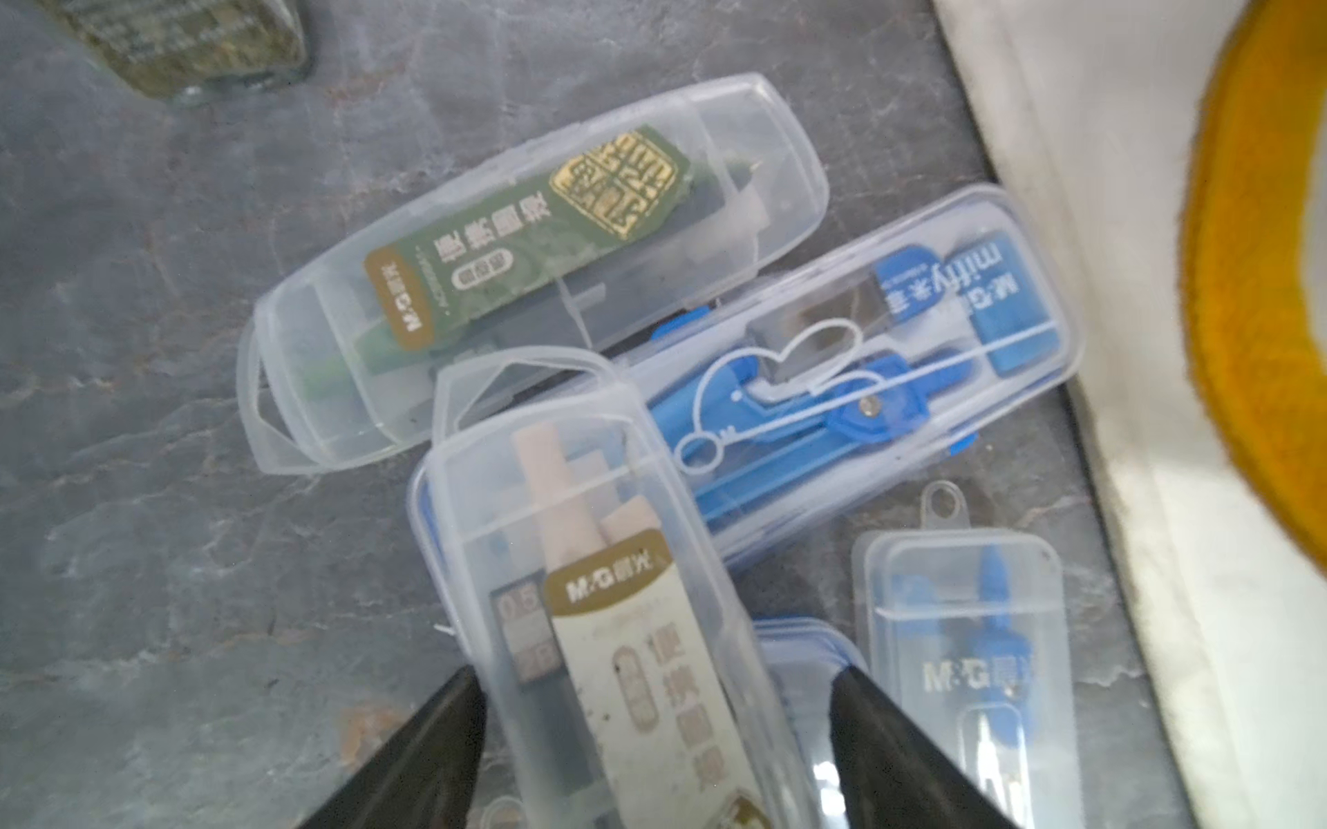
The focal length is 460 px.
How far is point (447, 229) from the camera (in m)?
0.099
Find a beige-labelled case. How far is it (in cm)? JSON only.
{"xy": [619, 647], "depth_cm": 7.6}
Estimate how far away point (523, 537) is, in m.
0.084
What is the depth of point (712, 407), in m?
0.103
